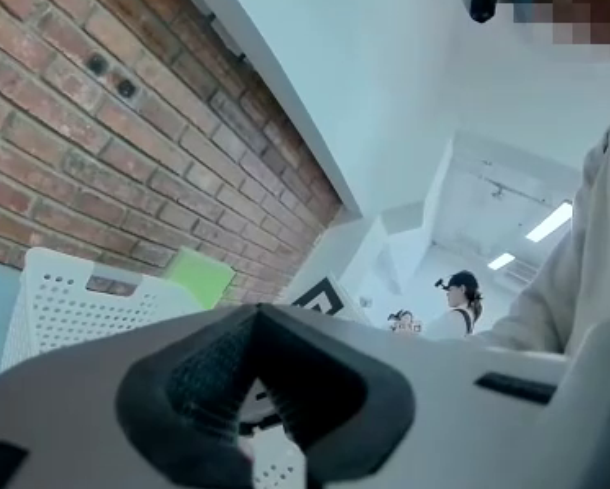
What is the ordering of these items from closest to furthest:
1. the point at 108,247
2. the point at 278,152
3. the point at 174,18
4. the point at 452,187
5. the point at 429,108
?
1. the point at 174,18
2. the point at 108,247
3. the point at 278,152
4. the point at 429,108
5. the point at 452,187

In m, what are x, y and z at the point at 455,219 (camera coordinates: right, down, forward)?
(2.832, -0.356, 4.434)

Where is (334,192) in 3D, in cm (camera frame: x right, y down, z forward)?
(14.3, -24.2, 115.3)

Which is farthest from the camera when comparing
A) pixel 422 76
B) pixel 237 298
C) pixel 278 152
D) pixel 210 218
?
pixel 422 76

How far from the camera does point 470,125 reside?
1201 mm

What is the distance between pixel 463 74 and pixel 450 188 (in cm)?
256.8

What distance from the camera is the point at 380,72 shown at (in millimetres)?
722

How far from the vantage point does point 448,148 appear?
3.951 feet

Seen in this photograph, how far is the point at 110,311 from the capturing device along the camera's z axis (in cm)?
29.0

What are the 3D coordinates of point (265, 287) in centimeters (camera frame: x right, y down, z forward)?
(-16.8, 19.0, 109.2)

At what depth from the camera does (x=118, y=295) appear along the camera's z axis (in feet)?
0.953

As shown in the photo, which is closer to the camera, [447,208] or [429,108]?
[429,108]

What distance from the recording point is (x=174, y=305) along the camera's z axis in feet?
1.246

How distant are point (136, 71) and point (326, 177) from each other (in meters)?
0.818

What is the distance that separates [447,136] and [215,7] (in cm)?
124.2

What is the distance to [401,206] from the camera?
1164 millimetres

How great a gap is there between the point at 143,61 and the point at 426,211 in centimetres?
136.7

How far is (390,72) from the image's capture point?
2.550 feet

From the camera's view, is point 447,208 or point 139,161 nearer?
point 139,161

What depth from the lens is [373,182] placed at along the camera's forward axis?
1088 mm

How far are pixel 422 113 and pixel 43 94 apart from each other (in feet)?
5.199

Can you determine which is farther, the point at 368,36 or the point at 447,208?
the point at 447,208

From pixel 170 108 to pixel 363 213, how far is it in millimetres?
961
